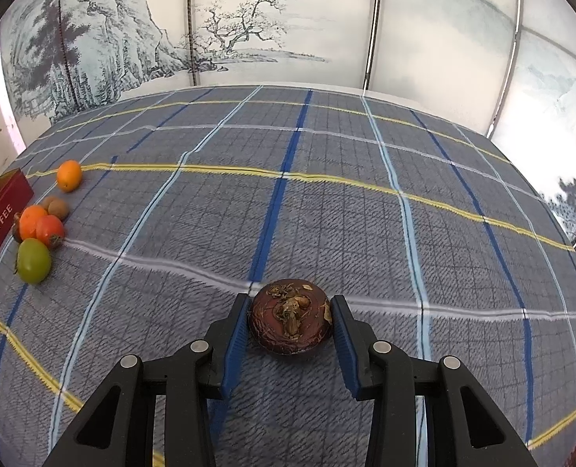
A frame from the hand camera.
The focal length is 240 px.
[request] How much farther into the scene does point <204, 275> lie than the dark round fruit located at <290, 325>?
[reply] 42 millimetres
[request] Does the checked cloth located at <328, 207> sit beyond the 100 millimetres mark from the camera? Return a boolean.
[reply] True
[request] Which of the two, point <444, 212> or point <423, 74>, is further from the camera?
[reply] Point <423, 74>
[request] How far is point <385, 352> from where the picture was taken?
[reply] 71 millimetres
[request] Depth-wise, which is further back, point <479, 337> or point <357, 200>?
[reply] Point <357, 200>
